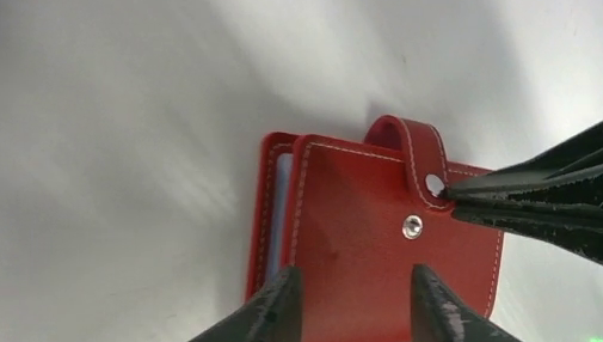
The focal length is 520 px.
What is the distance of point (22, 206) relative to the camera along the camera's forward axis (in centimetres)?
13.7

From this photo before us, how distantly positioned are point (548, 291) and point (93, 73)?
249 millimetres

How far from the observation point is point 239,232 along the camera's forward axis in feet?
0.554

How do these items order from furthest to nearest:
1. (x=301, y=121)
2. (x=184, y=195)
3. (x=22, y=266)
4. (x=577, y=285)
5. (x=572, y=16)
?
(x=577, y=285), (x=572, y=16), (x=301, y=121), (x=184, y=195), (x=22, y=266)

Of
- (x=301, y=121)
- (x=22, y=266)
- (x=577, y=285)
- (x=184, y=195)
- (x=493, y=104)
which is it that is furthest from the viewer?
(x=577, y=285)

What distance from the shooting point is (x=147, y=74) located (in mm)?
152

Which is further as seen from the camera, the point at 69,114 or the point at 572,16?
the point at 572,16

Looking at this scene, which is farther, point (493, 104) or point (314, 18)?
point (493, 104)

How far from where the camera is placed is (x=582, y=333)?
0.969ft

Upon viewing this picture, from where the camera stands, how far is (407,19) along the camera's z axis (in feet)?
0.666

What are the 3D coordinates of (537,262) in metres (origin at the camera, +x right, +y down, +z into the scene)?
(0.128, 0.049, 0.264)

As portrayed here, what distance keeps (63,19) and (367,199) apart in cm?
9.9

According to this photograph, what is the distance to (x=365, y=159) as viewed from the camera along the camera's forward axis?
0.552 ft

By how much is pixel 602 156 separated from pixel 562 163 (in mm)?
18

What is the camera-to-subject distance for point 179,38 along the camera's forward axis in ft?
0.514

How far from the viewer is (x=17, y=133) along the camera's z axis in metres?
0.136

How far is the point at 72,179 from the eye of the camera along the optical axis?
14.3 cm

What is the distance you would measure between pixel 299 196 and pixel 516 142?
0.140 m

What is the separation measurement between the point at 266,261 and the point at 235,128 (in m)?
0.043

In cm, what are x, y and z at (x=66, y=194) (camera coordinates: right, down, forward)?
(-6.1, 0.6, 14.3)

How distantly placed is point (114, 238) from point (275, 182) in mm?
50

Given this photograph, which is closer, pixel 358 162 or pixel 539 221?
pixel 539 221

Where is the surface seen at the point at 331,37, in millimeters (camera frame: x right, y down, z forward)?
(11, -46, 185)
